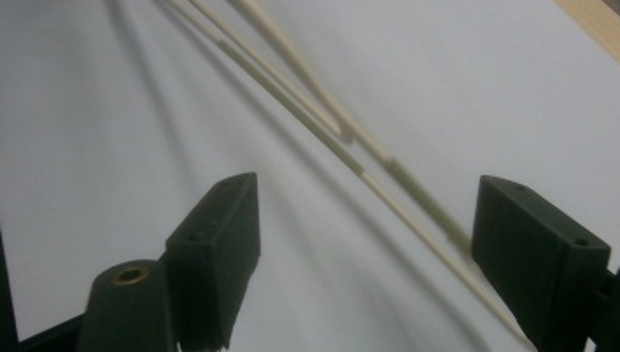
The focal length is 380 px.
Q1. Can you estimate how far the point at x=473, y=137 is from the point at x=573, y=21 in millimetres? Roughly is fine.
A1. 197 millimeters

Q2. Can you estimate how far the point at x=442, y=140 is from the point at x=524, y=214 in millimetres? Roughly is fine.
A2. 207 millimeters

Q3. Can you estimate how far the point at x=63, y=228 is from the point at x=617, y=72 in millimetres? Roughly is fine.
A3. 453 millimeters

